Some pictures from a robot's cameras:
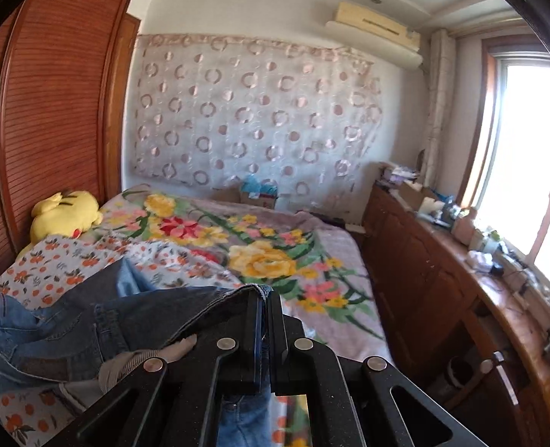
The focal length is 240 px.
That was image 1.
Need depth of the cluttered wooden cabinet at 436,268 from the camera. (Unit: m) 1.03m.
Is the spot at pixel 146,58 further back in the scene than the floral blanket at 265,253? yes
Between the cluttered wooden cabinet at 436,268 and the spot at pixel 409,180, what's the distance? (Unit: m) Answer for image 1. Approximately 0.87m.
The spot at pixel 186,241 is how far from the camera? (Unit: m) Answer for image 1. Looks like 1.03m.
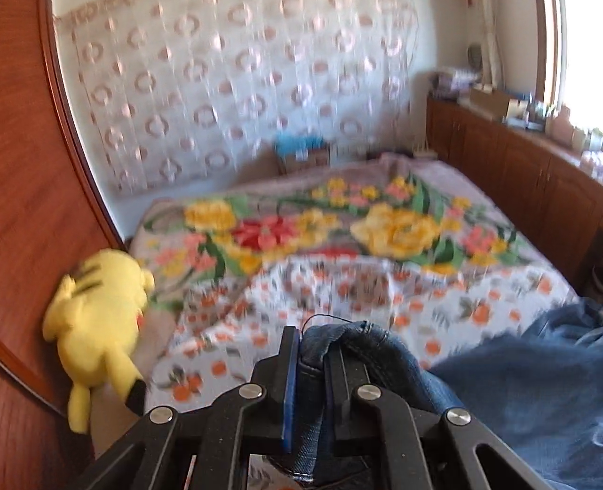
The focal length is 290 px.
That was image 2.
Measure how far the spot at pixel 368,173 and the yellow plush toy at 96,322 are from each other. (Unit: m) I'd say 1.12m.
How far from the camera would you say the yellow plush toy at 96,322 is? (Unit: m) 0.47m from the camera.
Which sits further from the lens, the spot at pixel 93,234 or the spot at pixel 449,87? The spot at pixel 449,87 lies farther out.
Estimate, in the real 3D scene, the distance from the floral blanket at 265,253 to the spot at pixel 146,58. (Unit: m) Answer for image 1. I get 2.07m.
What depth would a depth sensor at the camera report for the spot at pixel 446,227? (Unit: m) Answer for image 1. Its depth is about 1.28m.
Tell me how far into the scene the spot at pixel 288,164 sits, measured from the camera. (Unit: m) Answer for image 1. The camera is 1.99m from the spot at pixel 288,164.
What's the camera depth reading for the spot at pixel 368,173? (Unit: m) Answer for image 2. 1.21m from the camera.
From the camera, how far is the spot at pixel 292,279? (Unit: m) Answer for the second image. Close to 0.69m.
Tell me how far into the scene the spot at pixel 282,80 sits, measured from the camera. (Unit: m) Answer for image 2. Roughly 1.56m.
